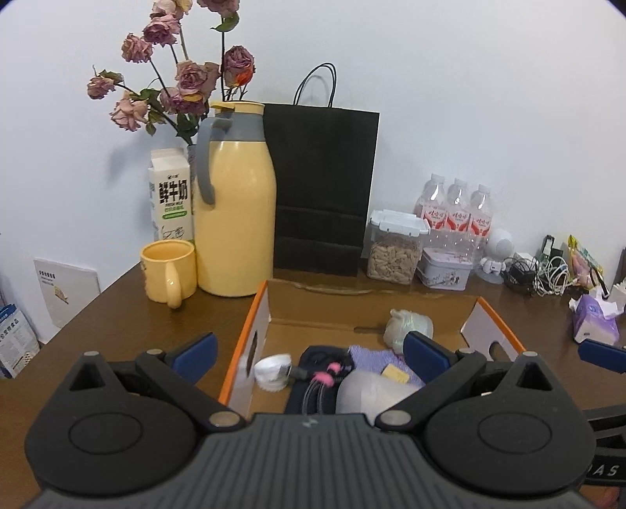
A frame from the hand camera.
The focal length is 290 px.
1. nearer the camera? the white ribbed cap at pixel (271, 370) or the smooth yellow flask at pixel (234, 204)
The white ribbed cap is the nearer one.
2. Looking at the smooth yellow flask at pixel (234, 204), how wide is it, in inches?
Best guess: 5.2 inches.
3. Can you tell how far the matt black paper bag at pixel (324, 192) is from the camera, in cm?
It's roughly 53.9 centimeters from the lens.
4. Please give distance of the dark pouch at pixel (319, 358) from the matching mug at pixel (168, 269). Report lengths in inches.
Close to 9.8 inches.
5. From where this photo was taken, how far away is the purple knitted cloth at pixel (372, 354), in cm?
Depth: 32.7 centimeters.
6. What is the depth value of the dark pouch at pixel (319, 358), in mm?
The dark pouch at pixel (319, 358) sits about 315 millimeters away.
